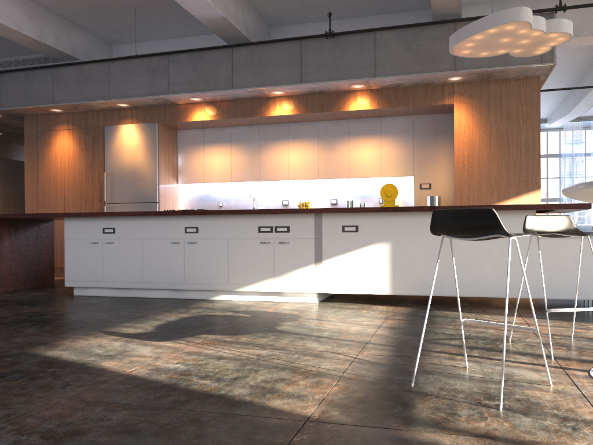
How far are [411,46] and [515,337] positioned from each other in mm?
4349

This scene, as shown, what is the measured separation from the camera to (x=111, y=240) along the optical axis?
5807 millimetres

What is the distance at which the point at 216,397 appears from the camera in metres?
2.26

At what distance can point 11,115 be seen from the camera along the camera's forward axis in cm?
859

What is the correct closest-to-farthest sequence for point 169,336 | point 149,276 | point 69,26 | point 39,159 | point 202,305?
point 169,336 < point 202,305 < point 149,276 < point 69,26 < point 39,159

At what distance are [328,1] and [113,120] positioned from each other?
3848mm

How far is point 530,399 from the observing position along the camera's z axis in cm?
221

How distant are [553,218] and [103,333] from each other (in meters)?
3.21

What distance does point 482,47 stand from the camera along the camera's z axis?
540 cm

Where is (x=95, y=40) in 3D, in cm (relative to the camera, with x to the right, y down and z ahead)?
(-367, -318, 845)

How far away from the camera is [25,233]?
6.75 m

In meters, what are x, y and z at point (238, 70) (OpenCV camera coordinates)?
(-1.12, -2.27, 7.15)

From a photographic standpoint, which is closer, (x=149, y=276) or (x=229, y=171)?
(x=149, y=276)

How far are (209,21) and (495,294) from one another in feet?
16.0

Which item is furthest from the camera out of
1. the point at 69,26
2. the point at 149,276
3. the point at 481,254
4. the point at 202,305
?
the point at 69,26

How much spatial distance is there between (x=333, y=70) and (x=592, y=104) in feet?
24.1

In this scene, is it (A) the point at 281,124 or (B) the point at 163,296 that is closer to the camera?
(B) the point at 163,296

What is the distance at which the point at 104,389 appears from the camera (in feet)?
7.81

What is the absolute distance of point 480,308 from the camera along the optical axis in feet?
15.7

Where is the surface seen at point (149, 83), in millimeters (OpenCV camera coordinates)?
(-2478, -2202, 7503)

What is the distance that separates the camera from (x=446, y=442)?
5.79 feet

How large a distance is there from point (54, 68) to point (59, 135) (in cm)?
111

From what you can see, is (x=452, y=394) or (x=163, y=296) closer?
(x=452, y=394)
